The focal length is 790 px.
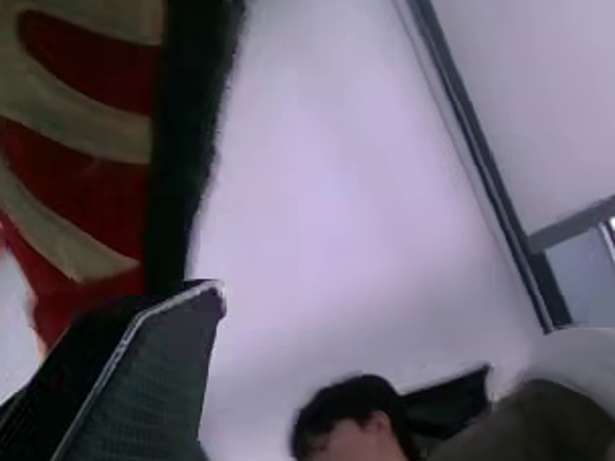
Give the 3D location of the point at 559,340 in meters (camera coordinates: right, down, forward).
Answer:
(0.100, 0.044, 0.304)

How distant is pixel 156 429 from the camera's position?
0.282 feet

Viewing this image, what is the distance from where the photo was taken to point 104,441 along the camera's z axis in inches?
2.87

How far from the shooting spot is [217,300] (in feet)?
0.377

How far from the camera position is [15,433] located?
0.071 m

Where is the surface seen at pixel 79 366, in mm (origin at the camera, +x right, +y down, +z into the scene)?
(-21, 13, 79)

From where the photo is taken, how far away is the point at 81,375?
77mm

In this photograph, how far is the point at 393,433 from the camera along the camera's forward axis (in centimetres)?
109.4

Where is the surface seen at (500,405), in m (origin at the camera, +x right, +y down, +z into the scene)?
(0.075, 0.068, 0.300)

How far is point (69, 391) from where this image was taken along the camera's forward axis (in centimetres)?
7.5

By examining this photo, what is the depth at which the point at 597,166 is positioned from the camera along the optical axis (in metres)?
1.058

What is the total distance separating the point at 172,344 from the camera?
3.70 inches
